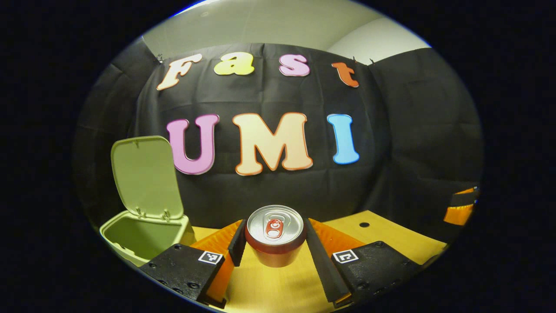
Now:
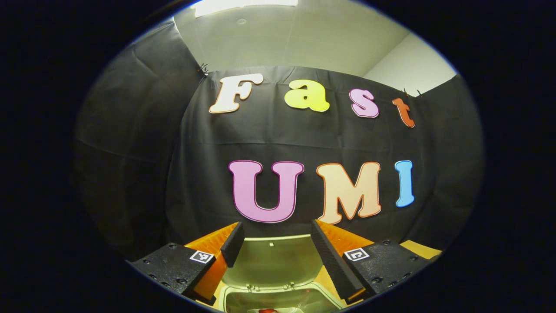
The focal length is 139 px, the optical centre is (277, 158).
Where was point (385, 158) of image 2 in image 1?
[314, 111]
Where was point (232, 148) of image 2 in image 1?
[170, 112]
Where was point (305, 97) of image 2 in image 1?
[232, 65]
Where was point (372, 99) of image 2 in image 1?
[304, 61]
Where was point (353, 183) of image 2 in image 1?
[273, 132]
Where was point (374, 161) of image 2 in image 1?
[298, 112]
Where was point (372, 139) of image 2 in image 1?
[297, 93]
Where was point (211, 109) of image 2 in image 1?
[158, 87]
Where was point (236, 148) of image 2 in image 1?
[172, 112]
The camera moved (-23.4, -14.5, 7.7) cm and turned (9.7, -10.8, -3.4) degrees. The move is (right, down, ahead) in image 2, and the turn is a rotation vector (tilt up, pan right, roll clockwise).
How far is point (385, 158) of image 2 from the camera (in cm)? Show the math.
In image 1: (314, 111)
Lens distortion: too large to triangulate
Depth ≈ 54.9 cm
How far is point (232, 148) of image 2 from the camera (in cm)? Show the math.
In image 1: (170, 112)
Lens distortion: too large to triangulate
Depth ≈ 57.7 cm
